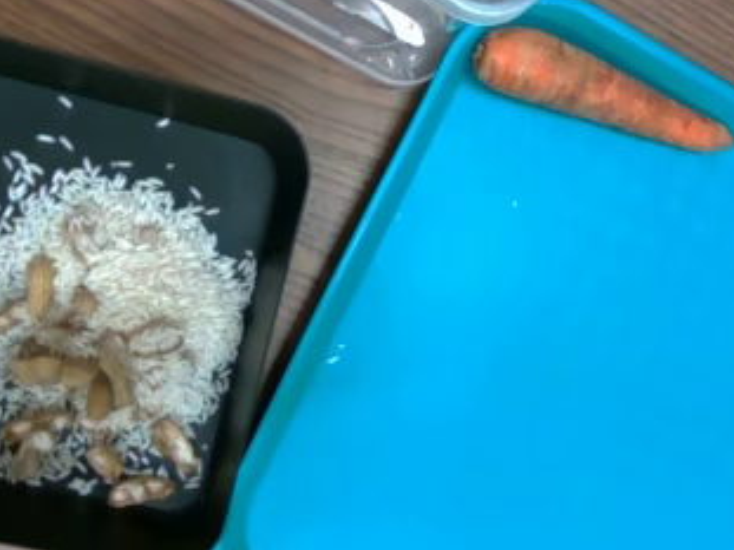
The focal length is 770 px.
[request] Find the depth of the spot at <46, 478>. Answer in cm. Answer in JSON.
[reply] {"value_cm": 31.7}
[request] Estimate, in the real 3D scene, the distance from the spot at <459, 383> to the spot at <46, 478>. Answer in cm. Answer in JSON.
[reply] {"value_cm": 18.6}
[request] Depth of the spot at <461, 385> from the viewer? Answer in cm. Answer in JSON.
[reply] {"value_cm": 34.7}
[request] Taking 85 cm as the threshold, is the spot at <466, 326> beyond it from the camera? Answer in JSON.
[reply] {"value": false}
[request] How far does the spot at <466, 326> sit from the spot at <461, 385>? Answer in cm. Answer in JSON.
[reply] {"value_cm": 2.7}
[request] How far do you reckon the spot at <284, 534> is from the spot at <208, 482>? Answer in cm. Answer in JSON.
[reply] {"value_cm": 4.2}
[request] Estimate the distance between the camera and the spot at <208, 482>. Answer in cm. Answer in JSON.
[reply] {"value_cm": 33.0}
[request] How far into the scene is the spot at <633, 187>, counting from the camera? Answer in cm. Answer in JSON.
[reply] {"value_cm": 35.3}
